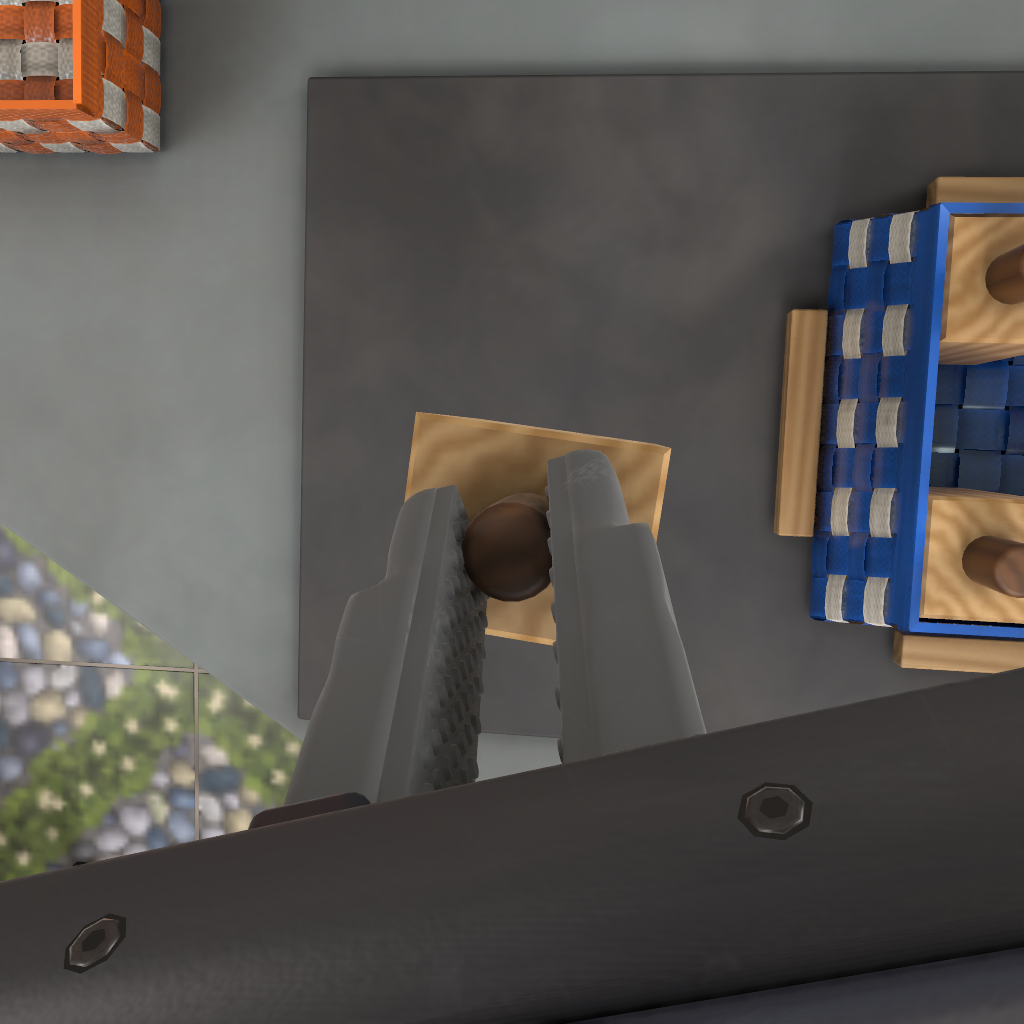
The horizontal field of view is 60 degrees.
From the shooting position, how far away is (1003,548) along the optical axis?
25.8cm

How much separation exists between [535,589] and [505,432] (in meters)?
0.04

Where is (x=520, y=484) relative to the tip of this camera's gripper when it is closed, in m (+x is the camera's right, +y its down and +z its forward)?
(0.001, -0.006, 0.005)

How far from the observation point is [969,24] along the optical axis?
35.5 centimetres

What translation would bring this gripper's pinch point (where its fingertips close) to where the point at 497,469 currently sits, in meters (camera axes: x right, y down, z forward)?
(-0.003, -0.009, 0.006)

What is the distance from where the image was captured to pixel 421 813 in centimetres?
6.8

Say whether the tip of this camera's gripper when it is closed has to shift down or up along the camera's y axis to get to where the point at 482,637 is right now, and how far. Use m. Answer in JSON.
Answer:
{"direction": "down", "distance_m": 0.019}

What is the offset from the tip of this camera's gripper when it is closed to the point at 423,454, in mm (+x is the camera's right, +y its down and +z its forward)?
(-17, -12, 7)

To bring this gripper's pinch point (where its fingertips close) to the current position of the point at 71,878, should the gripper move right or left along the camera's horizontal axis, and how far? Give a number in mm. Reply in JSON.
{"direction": "left", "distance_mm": 37}

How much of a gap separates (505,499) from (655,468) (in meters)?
0.03

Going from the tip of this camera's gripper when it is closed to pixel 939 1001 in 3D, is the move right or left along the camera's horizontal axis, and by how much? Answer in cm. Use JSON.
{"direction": "right", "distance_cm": 2.1}

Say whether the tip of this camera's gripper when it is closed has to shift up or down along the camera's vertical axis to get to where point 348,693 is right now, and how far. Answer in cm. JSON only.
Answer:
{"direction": "down", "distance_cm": 2.1}

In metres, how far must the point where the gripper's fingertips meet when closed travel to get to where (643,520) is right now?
0.02

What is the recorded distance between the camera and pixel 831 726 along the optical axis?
64 millimetres

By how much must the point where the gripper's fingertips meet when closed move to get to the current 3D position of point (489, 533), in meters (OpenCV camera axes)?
(-0.004, 0.002, -0.018)

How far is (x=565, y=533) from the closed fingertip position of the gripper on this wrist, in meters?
0.03

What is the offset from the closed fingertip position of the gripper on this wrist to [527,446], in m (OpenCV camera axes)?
(0.002, -0.013, 0.005)

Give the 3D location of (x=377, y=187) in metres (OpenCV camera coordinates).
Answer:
(-0.057, -0.138, 0.375)

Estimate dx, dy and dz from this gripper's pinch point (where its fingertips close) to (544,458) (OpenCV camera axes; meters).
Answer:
(0.005, -0.011, 0.004)

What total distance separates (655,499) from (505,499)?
29mm
